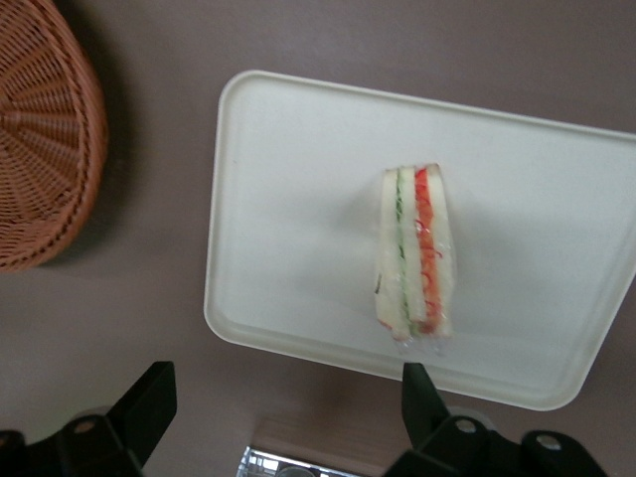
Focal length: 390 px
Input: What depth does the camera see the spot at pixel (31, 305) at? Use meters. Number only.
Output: 0.440
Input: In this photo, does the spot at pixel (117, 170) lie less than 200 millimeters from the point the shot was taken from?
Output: No
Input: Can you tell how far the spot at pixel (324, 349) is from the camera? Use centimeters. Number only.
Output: 40.3
